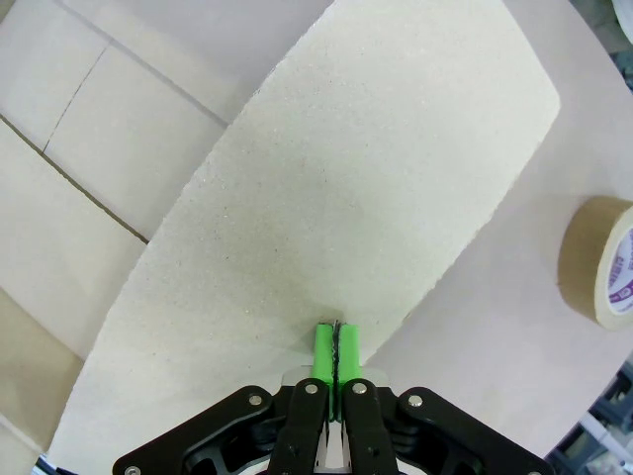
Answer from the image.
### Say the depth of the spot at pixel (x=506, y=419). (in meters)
roughly 0.299 meters

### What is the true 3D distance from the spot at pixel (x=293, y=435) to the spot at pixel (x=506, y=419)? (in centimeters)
roughly 32.2 centimeters

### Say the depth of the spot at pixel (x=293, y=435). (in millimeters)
roughly 80 millimeters

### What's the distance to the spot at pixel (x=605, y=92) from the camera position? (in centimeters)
roughly 22.8 centimeters

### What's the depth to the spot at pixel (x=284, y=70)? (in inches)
roughly 4.4 inches

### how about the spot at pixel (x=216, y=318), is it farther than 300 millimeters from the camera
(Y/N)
N

